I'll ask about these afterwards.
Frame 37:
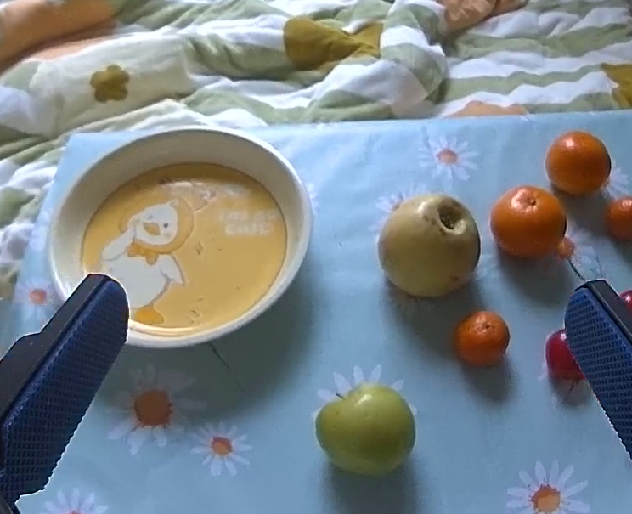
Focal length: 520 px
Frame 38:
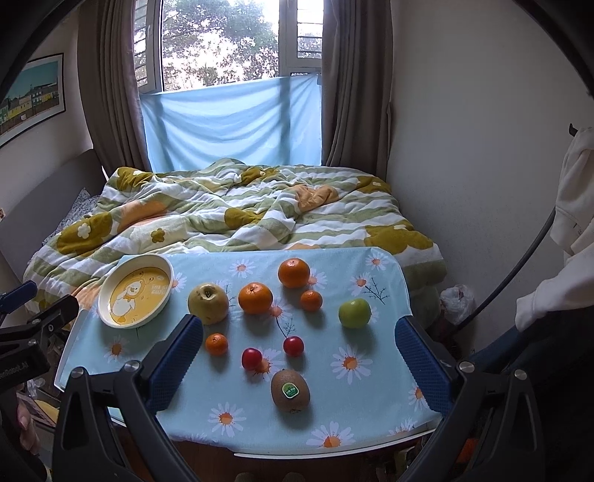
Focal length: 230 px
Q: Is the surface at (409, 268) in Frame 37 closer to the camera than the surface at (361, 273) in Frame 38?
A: Yes
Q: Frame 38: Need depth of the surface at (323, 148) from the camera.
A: 143.1 centimeters
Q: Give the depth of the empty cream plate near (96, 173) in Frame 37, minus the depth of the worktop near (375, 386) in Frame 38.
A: 12.1 centimeters
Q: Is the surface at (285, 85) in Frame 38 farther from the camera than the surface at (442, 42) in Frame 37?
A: Yes
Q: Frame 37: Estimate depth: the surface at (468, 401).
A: 32.5 centimeters
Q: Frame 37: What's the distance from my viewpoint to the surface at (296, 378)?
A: 34.0 centimeters
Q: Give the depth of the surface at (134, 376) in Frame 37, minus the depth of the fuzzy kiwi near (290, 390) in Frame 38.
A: 8.4 centimeters
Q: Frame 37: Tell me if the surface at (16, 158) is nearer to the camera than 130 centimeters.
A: Yes
